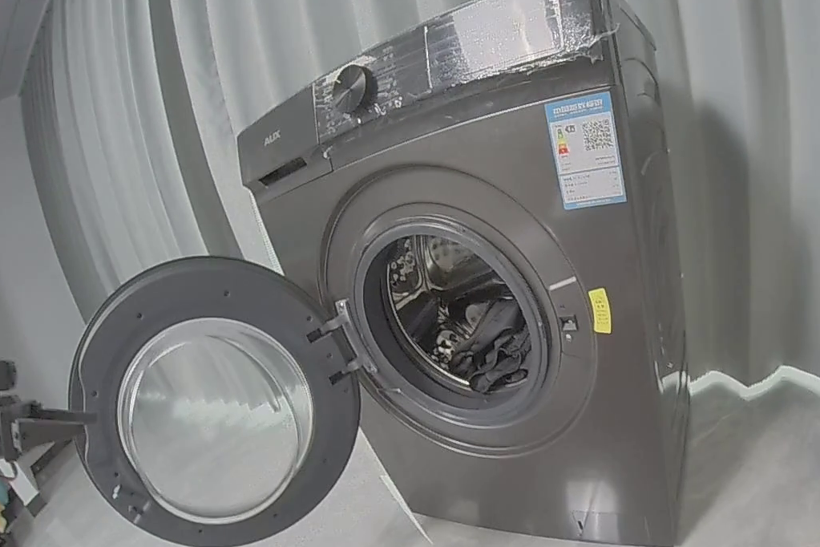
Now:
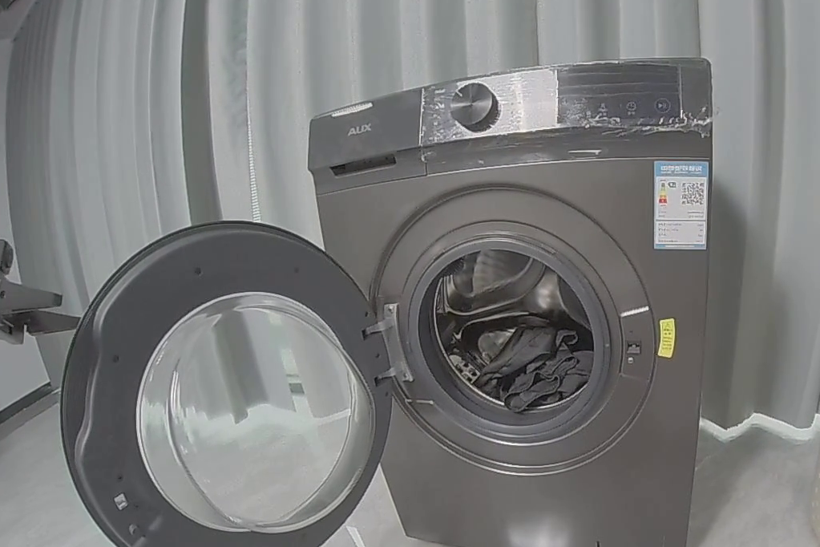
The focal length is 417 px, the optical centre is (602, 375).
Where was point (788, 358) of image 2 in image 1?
[814, 302]
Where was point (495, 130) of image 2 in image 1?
[375, 110]
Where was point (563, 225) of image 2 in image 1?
[467, 198]
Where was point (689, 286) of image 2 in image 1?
[615, 247]
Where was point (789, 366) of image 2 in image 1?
[816, 313]
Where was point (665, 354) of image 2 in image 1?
[603, 329]
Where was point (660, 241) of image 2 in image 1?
[570, 200]
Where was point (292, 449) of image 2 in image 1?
hidden
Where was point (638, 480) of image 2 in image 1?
[605, 462]
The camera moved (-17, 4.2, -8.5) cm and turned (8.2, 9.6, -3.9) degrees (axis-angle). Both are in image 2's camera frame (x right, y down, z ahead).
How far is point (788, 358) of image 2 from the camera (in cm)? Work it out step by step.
Match in image 1: (814, 302)
Lens distortion: too large to triangulate
Depth ≈ 113.4 cm
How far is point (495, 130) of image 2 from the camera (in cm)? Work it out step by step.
Match in image 1: (375, 110)
Lens distortion: too large to triangulate
Depth ≈ 47.5 cm
